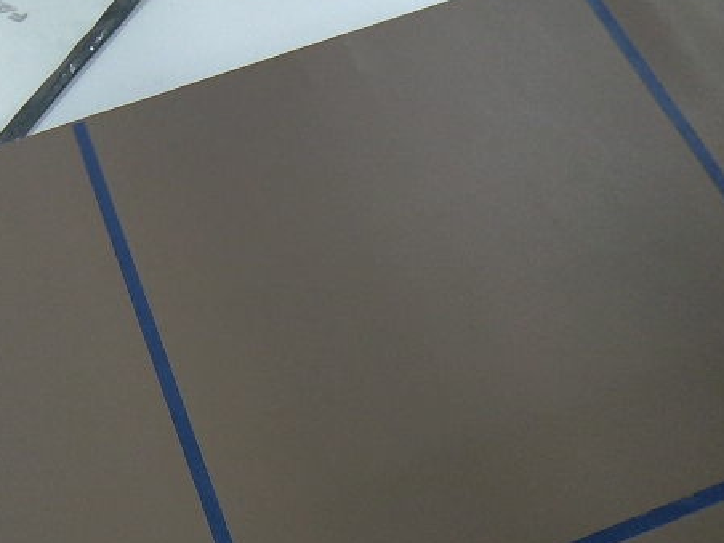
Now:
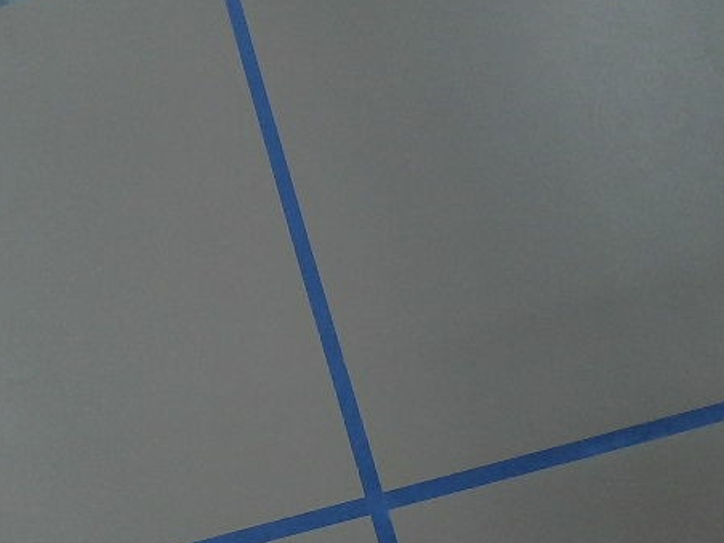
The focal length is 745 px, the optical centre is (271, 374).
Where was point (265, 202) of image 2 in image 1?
[140, 373]
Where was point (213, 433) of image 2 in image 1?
out of view
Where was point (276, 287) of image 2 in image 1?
[156, 458]
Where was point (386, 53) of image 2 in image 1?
[247, 220]
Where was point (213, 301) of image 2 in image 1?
[95, 477]
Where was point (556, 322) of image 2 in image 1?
[423, 473]
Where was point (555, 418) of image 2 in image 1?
out of view
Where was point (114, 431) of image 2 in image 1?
out of view
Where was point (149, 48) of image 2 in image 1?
[18, 224]
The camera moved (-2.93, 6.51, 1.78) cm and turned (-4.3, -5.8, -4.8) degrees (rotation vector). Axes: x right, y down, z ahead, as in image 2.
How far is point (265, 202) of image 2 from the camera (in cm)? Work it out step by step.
In image 1: (140, 373)
Lens distortion: small
Corrected for the turn = (140, 373) rotated by (4.3, 5.8, 4.8) degrees = (219, 310)
Parallax in y = 310 - 202 = 108 px
Pixels from centre = 310 - 374 = -64 px
Depth = (focal length · move down - pixels from centre · move ahead) / parallax = (745 · 6.51 - (-64) · 1.78) / 108 = (4849.95 - (-113.92)) / 108 = 4963.87 / 108 = 46.0 cm
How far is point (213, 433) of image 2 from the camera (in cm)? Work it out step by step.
In image 1: out of view, so can't triangulate
Estimated depth ≈ 43.0 cm
